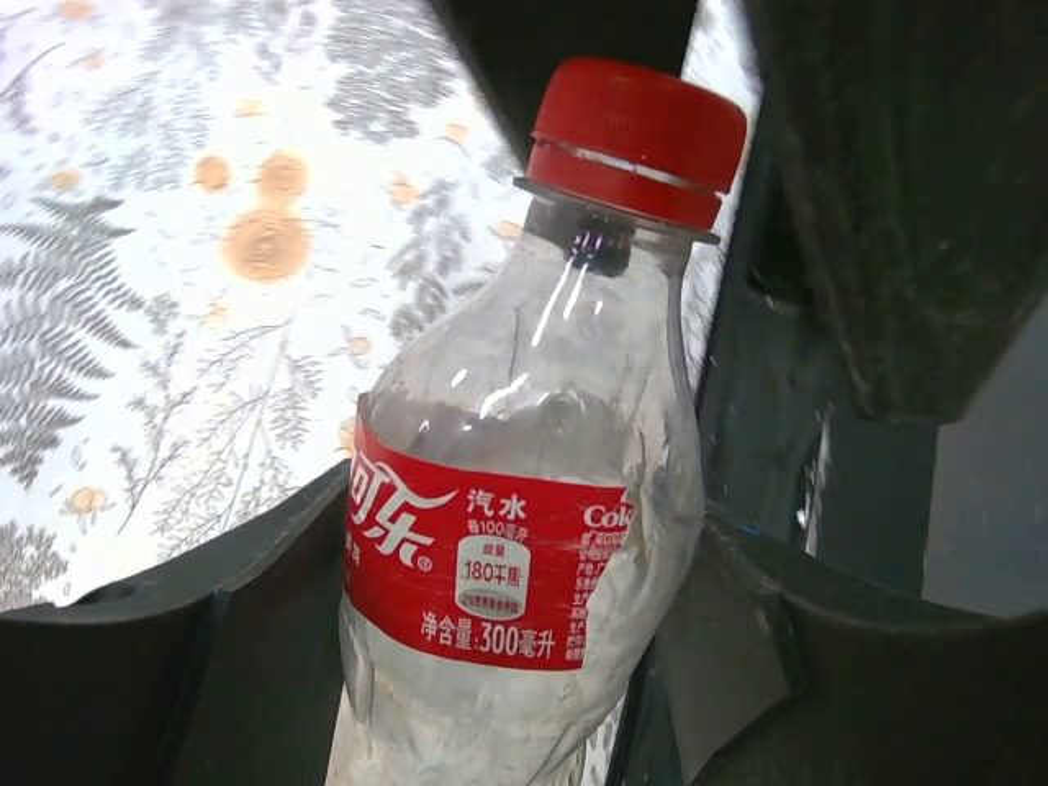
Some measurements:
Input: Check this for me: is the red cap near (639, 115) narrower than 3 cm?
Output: yep
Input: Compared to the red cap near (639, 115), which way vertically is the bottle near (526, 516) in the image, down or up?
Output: down
